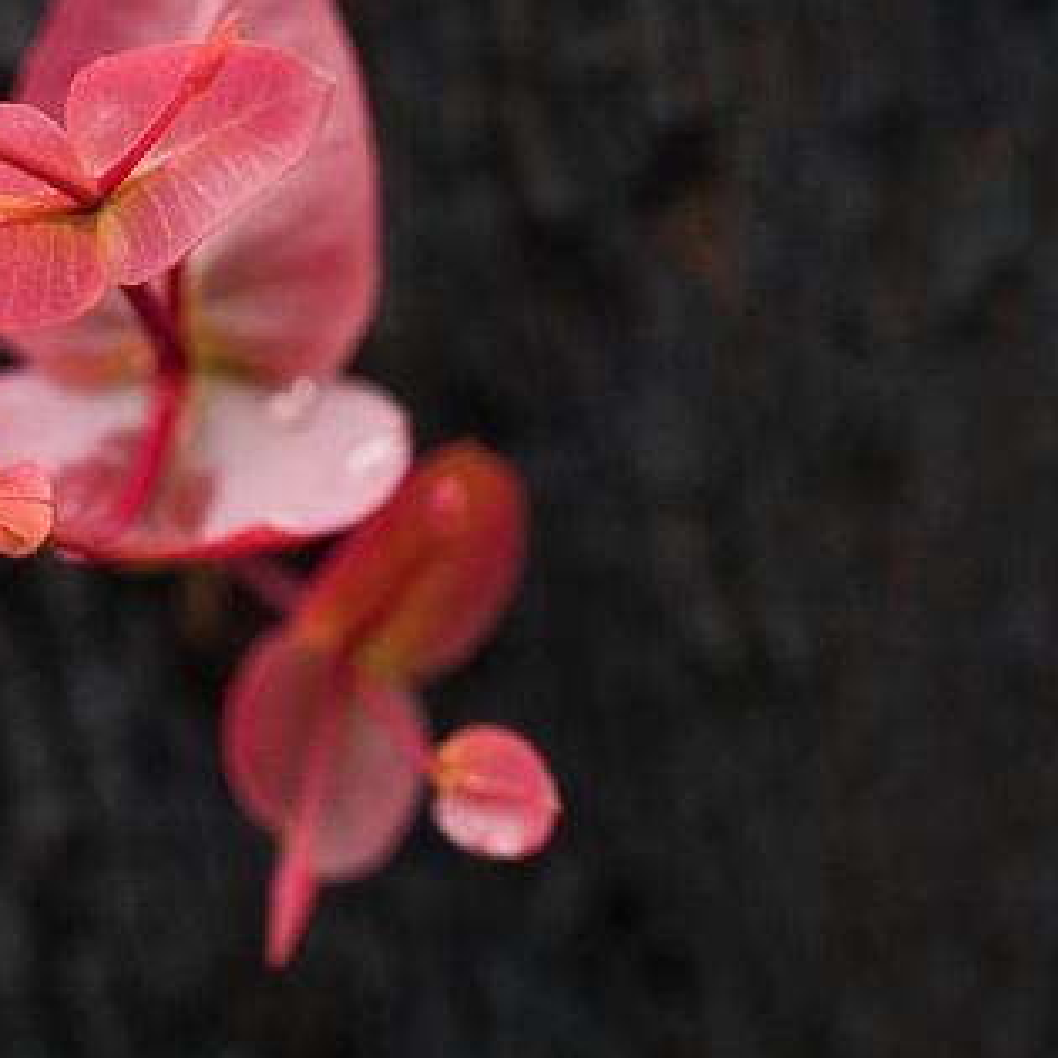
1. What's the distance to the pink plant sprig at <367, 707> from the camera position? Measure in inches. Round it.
About 11 in.
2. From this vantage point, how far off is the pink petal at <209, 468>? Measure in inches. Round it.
About 11 in from the camera.
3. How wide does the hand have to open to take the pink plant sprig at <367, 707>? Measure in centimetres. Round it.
About 3 cm.
